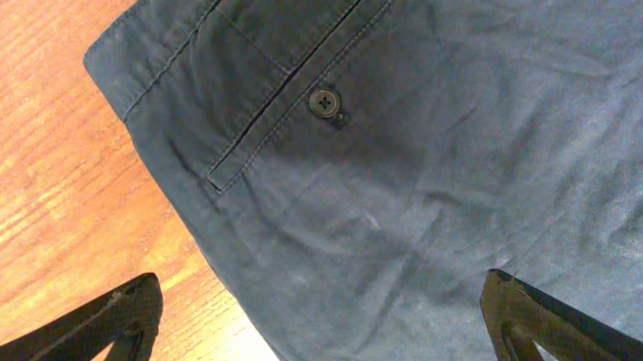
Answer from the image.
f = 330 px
The button is roughly 1.5 cm across.
The navy garment is at a depth of 16.6 cm.
From the lens, the button is about 16.5 cm away.
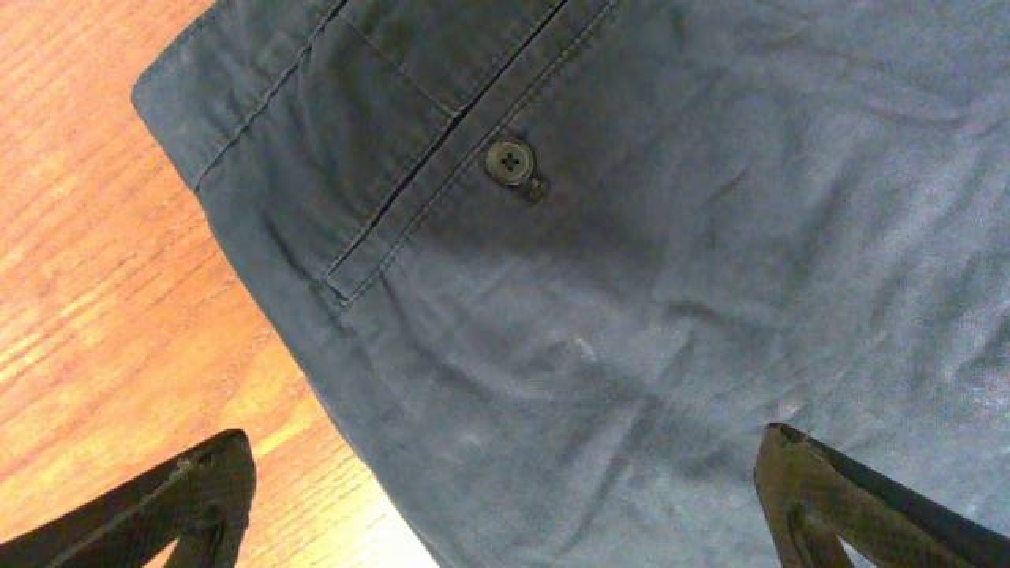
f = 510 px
The button is at a depth of 16.5 cm.
From the lens, the navy garment is about 16.6 cm away.
